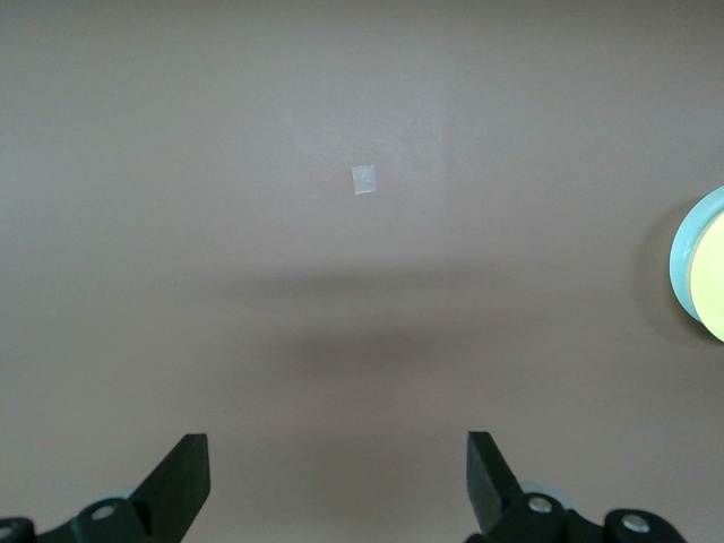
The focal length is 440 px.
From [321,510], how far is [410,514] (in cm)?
11.5

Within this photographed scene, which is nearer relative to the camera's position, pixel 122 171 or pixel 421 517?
pixel 122 171

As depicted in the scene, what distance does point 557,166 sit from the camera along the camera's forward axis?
48.9cm

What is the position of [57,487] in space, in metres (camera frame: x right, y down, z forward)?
(-0.397, 0.271, 0.560)

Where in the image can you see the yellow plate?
[716, 283]

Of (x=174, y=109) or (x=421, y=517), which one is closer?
(x=174, y=109)

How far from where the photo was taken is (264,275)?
511 millimetres

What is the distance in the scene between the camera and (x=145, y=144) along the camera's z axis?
0.485 metres

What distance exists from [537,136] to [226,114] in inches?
13.55

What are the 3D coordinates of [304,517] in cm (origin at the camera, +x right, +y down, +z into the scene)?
(-7.9, 31.4, 56.8)

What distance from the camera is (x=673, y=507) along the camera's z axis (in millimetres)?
564

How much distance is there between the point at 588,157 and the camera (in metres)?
0.488

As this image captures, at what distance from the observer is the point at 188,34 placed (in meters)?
0.465

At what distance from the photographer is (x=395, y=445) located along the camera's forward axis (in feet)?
1.801

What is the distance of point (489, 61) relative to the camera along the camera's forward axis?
470 millimetres

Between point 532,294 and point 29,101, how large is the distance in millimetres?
605

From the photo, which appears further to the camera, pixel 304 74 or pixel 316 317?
pixel 316 317

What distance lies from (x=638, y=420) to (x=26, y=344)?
75.9 cm
